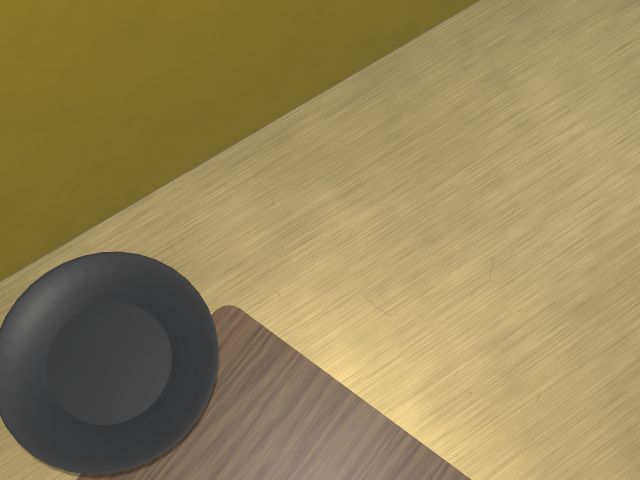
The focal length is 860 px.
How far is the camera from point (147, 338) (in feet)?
2.042

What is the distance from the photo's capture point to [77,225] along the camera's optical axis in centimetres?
108.0

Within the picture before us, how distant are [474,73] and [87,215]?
565 mm

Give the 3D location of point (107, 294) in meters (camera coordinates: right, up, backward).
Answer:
(-0.156, -0.040, -0.631)

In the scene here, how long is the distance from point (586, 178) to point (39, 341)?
1.422 ft

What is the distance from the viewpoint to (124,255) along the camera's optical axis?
631mm

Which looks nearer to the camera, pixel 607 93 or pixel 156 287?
pixel 156 287

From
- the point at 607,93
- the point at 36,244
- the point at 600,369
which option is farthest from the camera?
the point at 36,244

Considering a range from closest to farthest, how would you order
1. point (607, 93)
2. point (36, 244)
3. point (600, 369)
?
1. point (600, 369)
2. point (607, 93)
3. point (36, 244)

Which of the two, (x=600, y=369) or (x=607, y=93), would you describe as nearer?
(x=600, y=369)

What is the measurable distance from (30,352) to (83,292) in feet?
0.183

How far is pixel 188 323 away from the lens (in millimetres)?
619

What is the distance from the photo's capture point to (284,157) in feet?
2.233

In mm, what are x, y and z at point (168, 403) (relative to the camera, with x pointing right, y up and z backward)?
(-106, -114, -601)

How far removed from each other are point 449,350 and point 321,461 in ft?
0.401

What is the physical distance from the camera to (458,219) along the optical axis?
66.3 centimetres

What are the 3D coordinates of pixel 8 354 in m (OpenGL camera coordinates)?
(-0.220, -0.081, -0.607)

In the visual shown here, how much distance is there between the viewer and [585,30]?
726 mm

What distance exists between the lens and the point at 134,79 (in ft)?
2.942

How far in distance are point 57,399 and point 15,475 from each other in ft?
0.188

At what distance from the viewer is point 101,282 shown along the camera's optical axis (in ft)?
2.068

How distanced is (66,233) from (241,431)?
563mm

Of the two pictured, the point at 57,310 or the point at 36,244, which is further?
the point at 36,244
